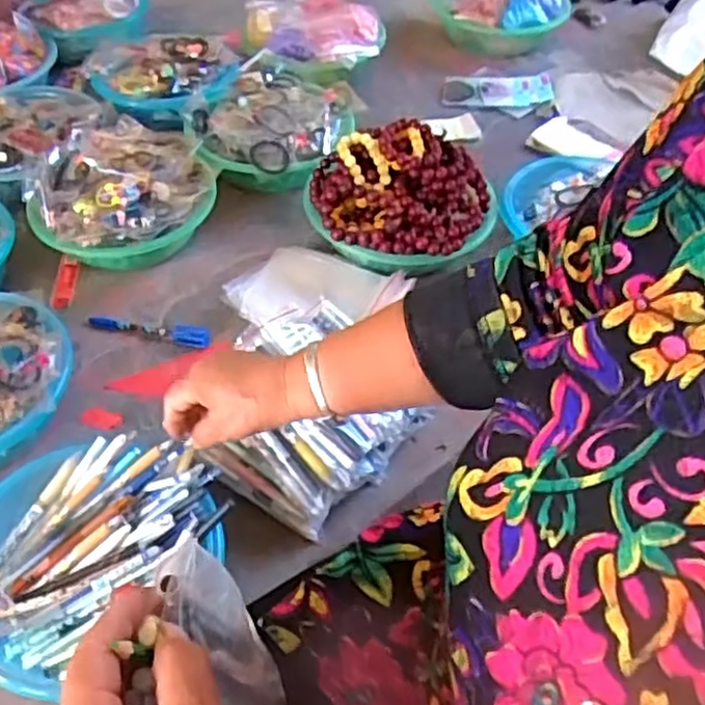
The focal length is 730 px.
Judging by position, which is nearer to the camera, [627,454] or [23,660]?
[627,454]

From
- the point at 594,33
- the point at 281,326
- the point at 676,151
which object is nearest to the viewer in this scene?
the point at 676,151

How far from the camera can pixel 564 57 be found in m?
1.373

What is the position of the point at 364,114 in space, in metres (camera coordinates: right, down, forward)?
(0.015, -0.346, 1.084)

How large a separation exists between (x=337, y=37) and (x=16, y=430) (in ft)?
2.760

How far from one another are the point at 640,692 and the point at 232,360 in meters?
0.371

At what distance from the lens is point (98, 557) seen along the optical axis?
603 mm

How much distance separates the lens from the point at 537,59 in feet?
4.475

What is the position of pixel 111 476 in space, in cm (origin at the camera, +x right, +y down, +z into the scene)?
(-22.0, 11.3, 64.4)

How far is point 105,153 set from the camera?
0.946 m

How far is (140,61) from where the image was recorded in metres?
1.138

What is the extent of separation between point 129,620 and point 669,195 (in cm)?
26.4

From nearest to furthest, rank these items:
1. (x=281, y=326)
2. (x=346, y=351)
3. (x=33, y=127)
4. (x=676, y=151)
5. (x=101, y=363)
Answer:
(x=676, y=151) < (x=346, y=351) < (x=281, y=326) < (x=101, y=363) < (x=33, y=127)

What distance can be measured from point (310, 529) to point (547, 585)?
0.459m

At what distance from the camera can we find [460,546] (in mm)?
313

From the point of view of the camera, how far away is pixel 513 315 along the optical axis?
454 millimetres

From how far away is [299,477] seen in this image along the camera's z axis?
26.47 inches

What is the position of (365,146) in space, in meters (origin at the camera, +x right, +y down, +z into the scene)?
(0.014, -0.251, 0.907)

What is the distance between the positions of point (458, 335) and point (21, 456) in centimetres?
50.3

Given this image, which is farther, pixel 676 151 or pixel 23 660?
pixel 23 660

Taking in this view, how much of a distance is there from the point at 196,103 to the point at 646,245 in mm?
939

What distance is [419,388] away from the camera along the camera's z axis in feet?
1.625

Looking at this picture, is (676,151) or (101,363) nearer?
(676,151)
